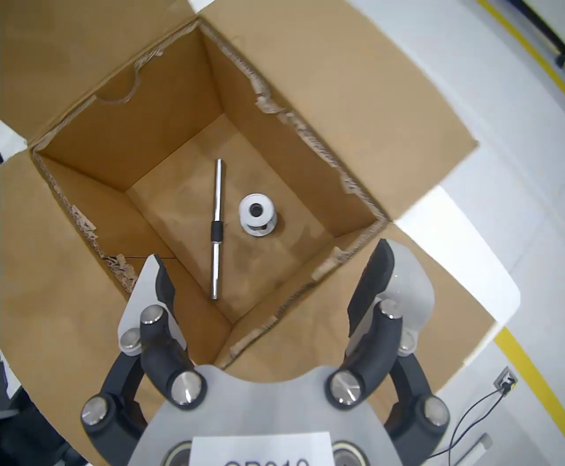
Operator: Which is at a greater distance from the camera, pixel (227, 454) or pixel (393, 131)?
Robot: pixel (393, 131)
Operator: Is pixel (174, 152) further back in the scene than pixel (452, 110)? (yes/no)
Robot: yes
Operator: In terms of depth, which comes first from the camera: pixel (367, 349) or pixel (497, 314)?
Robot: pixel (367, 349)
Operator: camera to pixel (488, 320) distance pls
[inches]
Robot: 7.3
